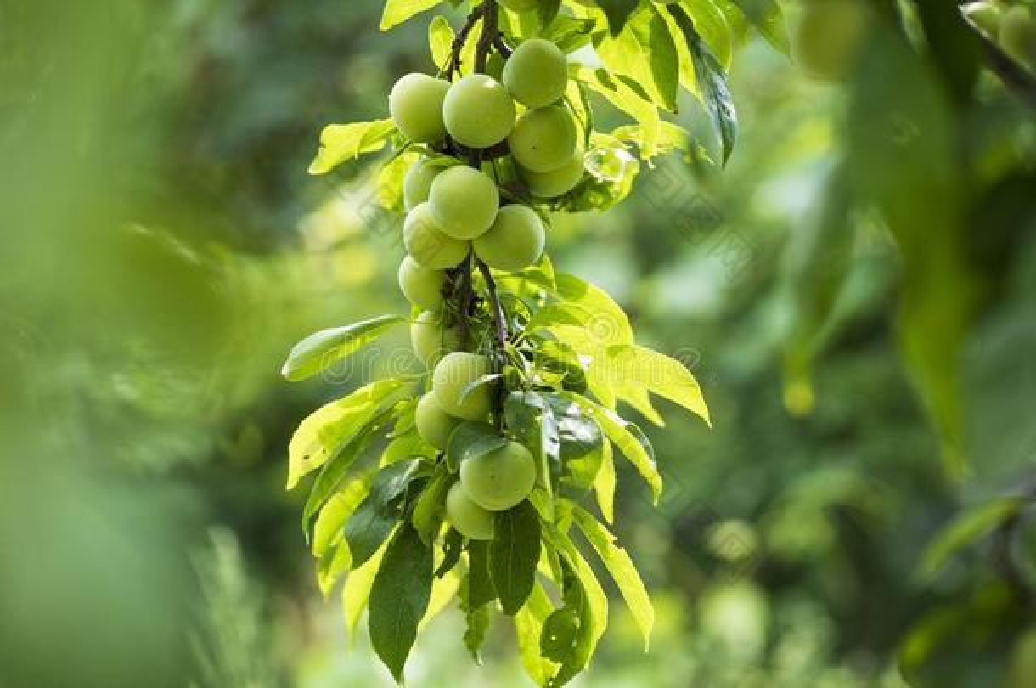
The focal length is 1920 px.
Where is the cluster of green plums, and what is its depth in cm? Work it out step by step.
Pixel: (481, 226)
Edges: (461, 532), (512, 2)
Size in pixels = √((512 − 461)² + (532 − 2)²) = 532 px
True size ≈ 21.1 cm
Depth = focal length × true size / size in pixels = 1920 × 21.1 / 532 = 76.2 cm
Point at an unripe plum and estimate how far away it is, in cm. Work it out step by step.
Pixel: (478, 111)
Edges: (462, 77), (493, 145)
Size in pixels = √((493 − 462)² + (145 − 77)²) = 75 px
True size ≈ 2.9 cm
Depth = focal length × true size / size in pixels = 1920 × 2.9 / 75 = 74.2 cm
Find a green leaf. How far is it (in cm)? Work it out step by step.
Pixel: (399, 598)
Edges: (396, 680), (408, 524)
Size in pixels = √((408 − 396)² + (680 − 524)²) = 156 px
True size ≈ 6.2 cm
Depth = focal length × true size / size in pixels = 1920 × 6.2 / 156 = 76.3 cm
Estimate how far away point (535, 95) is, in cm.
75.2
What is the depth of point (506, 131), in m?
0.759
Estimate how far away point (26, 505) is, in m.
0.408
